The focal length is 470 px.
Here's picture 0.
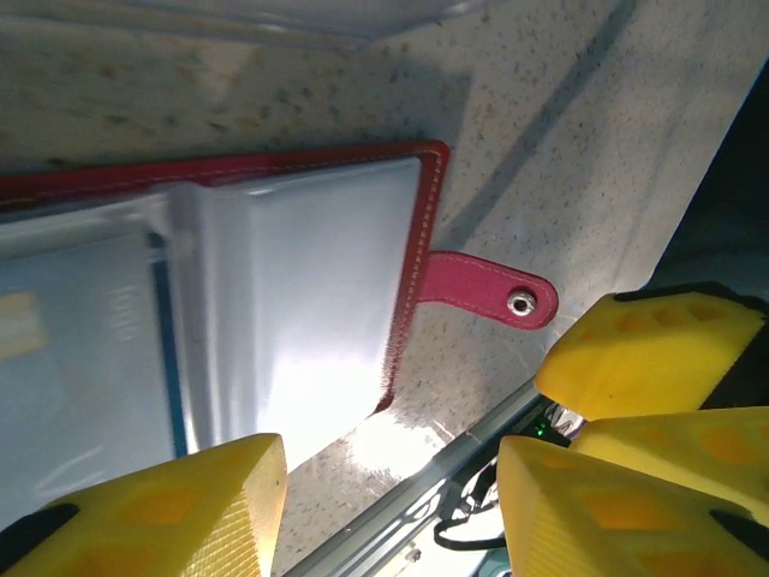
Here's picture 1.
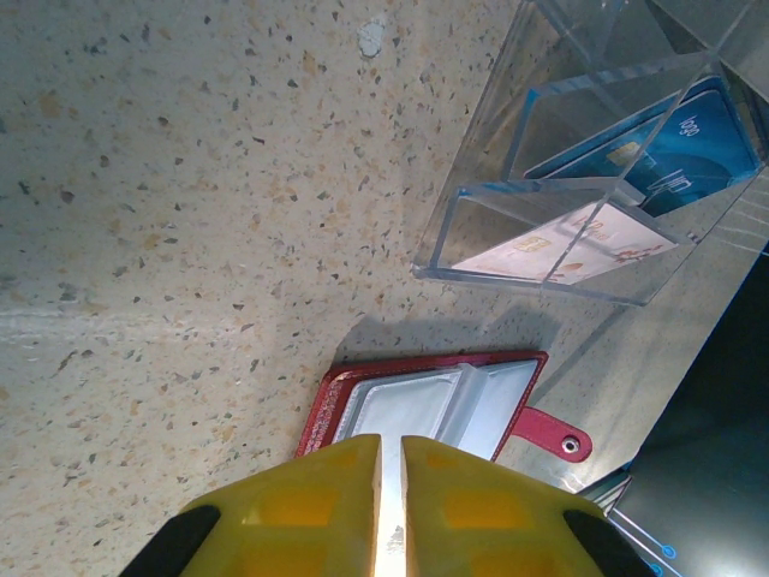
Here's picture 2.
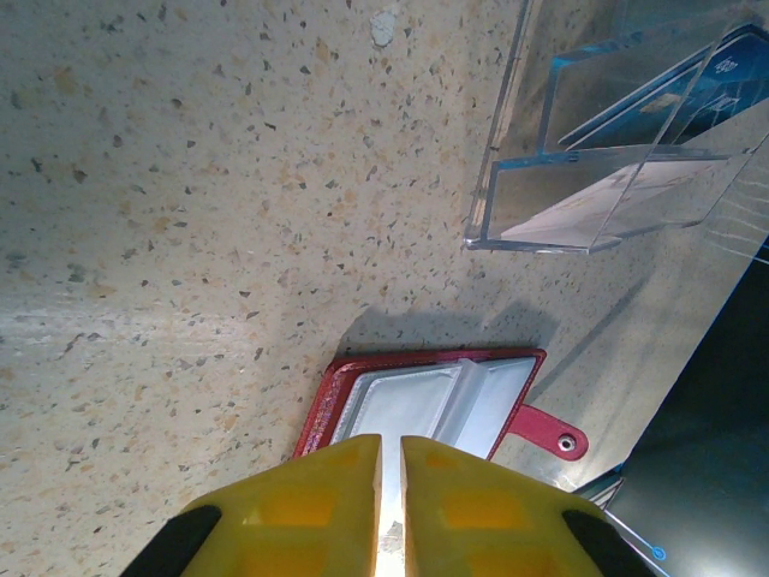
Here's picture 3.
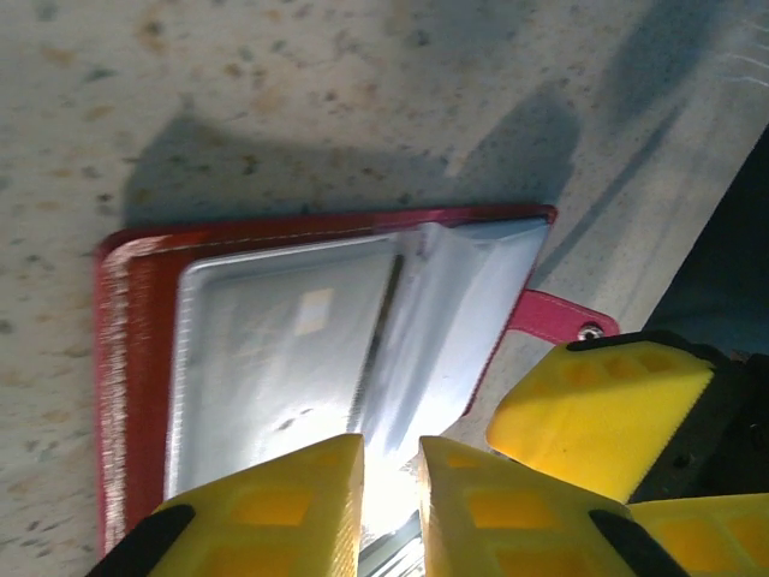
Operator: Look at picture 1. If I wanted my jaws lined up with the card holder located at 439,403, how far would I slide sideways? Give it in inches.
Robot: Right 0.8 inches
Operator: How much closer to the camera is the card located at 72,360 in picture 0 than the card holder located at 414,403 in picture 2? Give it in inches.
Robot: 4.4 inches
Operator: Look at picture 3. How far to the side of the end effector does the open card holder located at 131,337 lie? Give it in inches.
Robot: Left 1.7 inches
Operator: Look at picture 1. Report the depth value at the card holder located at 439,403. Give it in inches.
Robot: 8.0 inches
